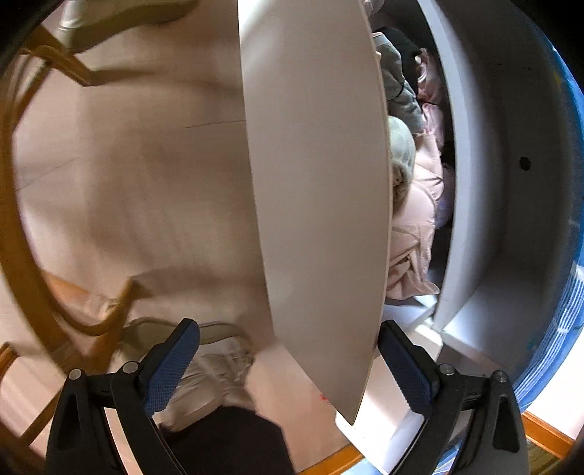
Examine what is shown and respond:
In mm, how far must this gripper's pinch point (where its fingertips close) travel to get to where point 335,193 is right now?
74

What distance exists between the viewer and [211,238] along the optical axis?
1.022 feet

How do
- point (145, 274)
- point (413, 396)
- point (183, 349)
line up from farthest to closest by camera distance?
point (145, 274) → point (183, 349) → point (413, 396)

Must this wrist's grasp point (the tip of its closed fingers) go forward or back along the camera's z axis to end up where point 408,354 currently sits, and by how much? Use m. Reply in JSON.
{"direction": "back", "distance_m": 0.056}

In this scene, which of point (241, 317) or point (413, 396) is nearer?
point (413, 396)

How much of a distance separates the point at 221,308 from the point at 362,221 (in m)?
0.318

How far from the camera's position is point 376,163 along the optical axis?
0.074 meters

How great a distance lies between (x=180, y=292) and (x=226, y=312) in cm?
8.6

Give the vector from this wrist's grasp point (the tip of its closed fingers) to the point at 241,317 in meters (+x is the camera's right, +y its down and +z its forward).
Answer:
(-0.080, 0.079, 0.249)

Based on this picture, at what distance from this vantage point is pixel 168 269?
0.297 m

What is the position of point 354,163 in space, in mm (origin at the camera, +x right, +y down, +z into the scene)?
(28, -36, 83)

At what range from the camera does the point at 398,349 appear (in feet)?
0.265

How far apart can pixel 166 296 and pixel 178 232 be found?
103 mm

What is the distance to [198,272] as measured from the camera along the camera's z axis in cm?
31.9

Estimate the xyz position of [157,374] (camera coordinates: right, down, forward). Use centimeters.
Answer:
(-4.8, 4.6, 6.5)

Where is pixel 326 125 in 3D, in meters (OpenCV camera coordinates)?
(0.018, -0.057, 0.088)

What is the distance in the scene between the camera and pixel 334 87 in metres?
0.075

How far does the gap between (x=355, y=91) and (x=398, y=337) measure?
0.105m

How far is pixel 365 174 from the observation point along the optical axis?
8.1 centimetres

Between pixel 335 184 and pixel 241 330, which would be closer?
pixel 335 184

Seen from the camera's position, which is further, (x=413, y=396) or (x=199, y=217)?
(x=199, y=217)

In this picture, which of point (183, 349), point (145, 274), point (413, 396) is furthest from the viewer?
point (145, 274)

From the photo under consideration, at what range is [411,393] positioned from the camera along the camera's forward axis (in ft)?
0.213

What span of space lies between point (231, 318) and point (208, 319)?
0.136ft

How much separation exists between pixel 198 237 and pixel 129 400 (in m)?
0.276

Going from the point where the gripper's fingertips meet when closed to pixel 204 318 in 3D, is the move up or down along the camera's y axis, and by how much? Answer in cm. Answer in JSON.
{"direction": "down", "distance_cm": 7.5}

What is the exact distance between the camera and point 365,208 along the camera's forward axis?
0.283ft
